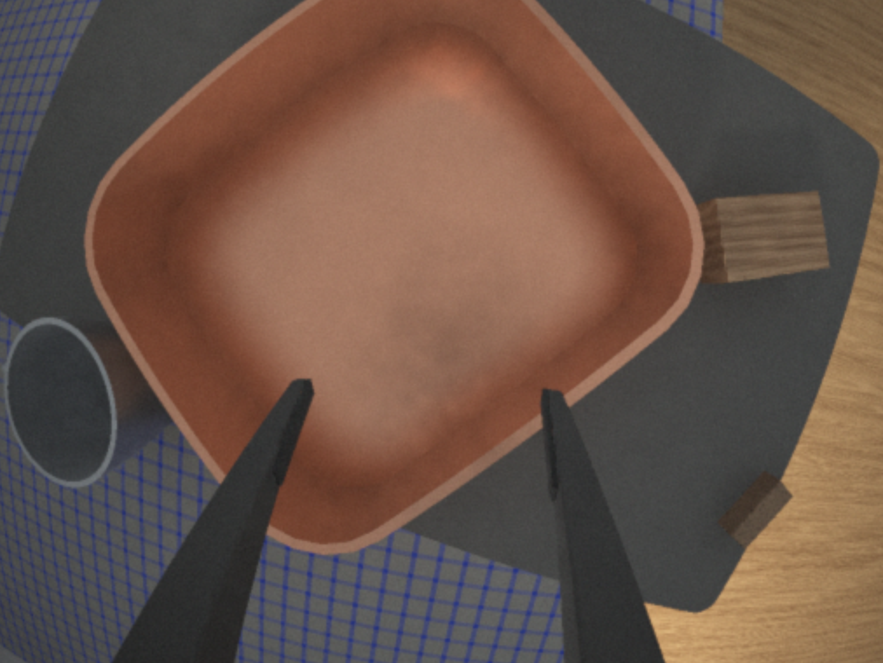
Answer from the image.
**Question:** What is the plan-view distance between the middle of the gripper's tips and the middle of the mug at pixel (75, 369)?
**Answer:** 9 inches

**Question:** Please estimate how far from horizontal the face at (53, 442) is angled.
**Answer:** 86°

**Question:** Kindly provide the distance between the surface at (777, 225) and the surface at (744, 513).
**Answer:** 8 inches

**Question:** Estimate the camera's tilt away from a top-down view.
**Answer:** 5°

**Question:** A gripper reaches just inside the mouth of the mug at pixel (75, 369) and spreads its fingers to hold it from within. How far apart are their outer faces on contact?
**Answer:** 4 inches

